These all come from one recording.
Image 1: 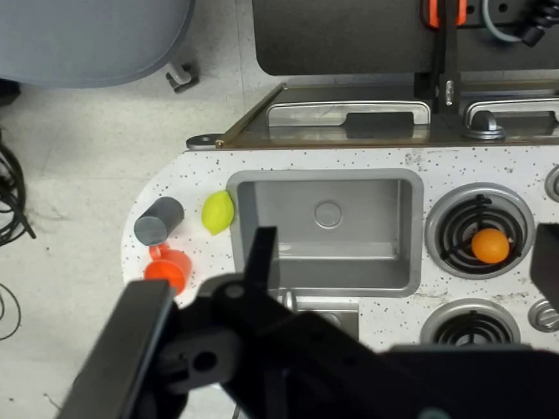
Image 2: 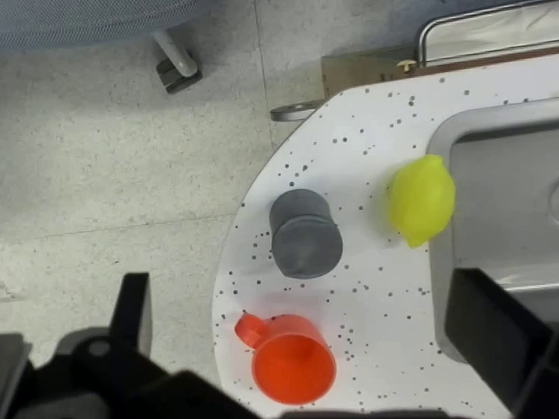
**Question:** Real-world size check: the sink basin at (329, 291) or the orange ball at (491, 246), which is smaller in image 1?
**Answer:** The orange ball

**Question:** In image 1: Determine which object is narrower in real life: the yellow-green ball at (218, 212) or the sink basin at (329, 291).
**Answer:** The yellow-green ball

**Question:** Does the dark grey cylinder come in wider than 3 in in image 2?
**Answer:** No

